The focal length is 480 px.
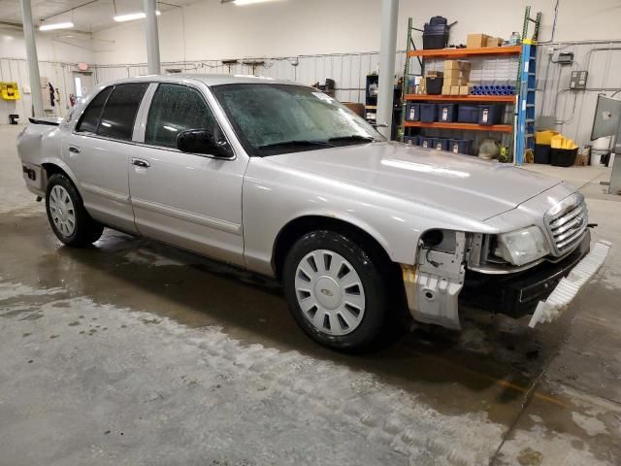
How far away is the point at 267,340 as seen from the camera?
265cm

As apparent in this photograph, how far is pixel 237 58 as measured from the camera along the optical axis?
629 inches

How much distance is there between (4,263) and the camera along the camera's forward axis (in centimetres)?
380

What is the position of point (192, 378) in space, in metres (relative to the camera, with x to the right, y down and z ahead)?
(-0.56, 0.69, 2.26)

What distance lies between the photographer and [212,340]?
2.63 meters

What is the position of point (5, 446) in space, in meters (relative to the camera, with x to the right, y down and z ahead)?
(-1.16, 0.81, 1.81)

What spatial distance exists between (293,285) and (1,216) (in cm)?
436

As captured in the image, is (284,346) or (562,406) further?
(284,346)

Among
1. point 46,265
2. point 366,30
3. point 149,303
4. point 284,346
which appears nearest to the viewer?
point 284,346

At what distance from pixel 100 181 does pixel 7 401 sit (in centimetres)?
185

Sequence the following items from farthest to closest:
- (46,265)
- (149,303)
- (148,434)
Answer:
(46,265)
(149,303)
(148,434)

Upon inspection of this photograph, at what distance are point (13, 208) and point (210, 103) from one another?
416 cm

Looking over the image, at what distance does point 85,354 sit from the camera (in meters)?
2.46

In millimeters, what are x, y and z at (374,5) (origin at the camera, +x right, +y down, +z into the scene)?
(1652, -5916, 12352)

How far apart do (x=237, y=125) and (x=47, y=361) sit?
160cm

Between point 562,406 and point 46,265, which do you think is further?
point 46,265

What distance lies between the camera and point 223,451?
5.89ft

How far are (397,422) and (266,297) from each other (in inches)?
57.8

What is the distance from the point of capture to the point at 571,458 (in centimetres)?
180

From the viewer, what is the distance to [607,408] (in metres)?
2.12

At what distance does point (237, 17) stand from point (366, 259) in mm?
15452

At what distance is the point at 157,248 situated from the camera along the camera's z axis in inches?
167

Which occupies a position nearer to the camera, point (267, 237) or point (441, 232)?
point (441, 232)
